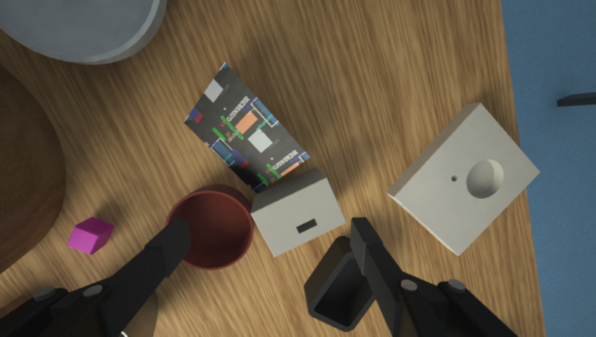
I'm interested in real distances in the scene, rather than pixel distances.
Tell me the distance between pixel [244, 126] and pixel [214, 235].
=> 11cm
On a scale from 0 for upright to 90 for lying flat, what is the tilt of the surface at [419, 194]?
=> 90 degrees
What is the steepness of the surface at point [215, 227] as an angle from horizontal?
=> 0 degrees
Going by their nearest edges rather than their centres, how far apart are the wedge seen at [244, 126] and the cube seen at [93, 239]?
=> 11cm
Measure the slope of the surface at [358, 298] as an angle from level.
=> 90 degrees
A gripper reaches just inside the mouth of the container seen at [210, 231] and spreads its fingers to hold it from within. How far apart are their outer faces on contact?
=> 7cm
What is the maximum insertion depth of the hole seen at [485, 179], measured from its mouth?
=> 1cm
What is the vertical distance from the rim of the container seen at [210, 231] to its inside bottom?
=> 3cm
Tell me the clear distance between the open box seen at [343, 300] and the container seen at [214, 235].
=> 8cm
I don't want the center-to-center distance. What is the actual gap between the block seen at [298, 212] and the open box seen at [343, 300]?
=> 4cm
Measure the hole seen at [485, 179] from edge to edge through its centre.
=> 4cm
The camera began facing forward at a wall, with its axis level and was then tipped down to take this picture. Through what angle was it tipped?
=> 78 degrees
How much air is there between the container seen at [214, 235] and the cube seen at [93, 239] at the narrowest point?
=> 6cm
